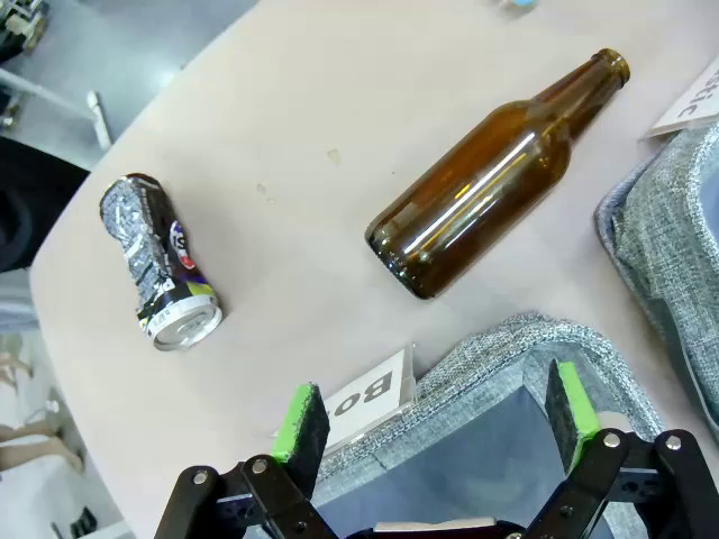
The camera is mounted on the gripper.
How far apart are the point at (x=485, y=391) and the point at (x=685, y=162) in real space, point to point? Tell me briefly.
The distance is about 16.1 centimeters.

How far apart are the point at (x=622, y=69) and the point at (x=328, y=330) in real space, point to point? Tell me briefly.
The distance is about 25.1 centimeters.

How far apart are the point at (x=556, y=120) and the point at (x=412, y=402) in real space, point to point? Tell me briefly.
The distance is about 16.1 centimeters.

Camera distance of the point at (x=556, y=120)? Tell me briefly.
18.7 centimeters, roughly.

How far off is the point at (x=485, y=391) from whoever took this picture? Tell me briefly.
22.0 centimeters or so.

camera to the point at (x=412, y=402) distance pls
Tell me briefly.
Approximately 17.5 centimeters.

From this vantage point, how far off is the point at (x=622, y=69)? Tell me briefly.
Depth: 18.6 centimeters.

Less than 10 centimeters from the camera: is that where the point at (x=328, y=330) is? Write 1 for yes and 0 for no.
0

